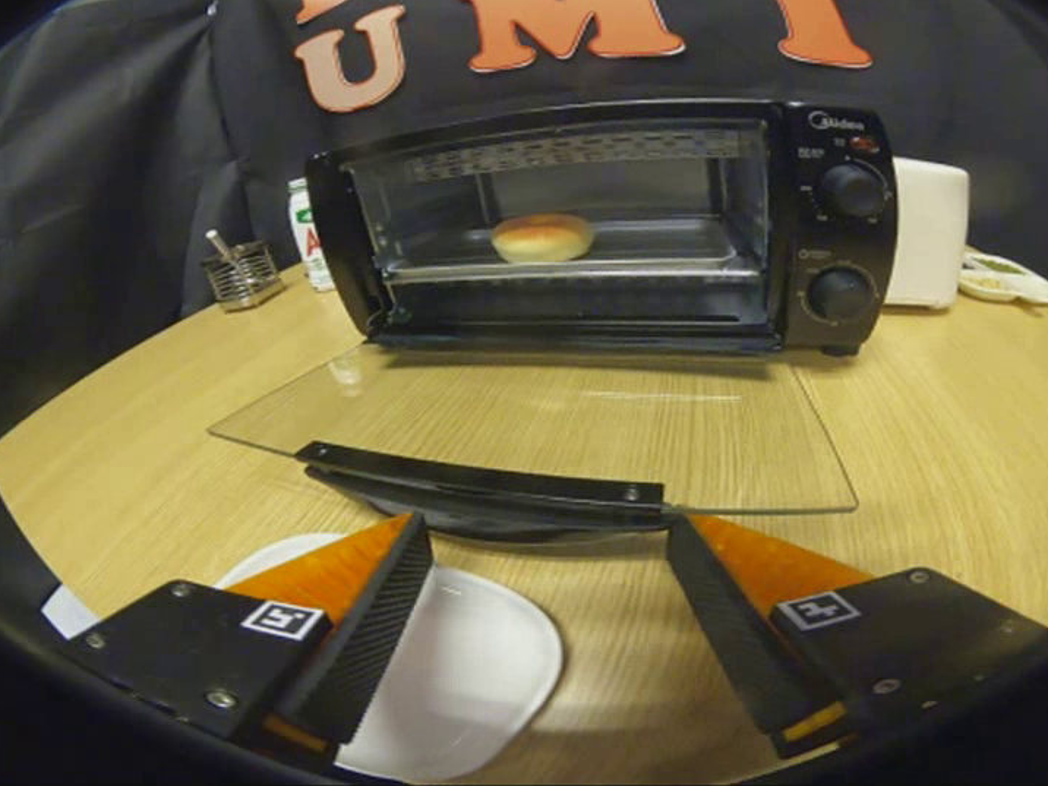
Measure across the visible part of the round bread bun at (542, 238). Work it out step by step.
Real span ≈ 6.8 cm
Edges: (491, 241), (593, 236)
Apparent span = √((593 - 491)² + (241 - 236)²) = 102 px
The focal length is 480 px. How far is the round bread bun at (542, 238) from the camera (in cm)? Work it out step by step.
Distance = focal length · real span / apparent span = 480 · 6.8 / 102 = 32.0 cm
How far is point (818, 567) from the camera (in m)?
0.095
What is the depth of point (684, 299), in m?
0.268
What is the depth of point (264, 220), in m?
1.000
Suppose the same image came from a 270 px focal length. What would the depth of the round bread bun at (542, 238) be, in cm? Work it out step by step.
Distance = focal length · real span / apparent span = 270 · 6.8 / 102 = 18.0 cm
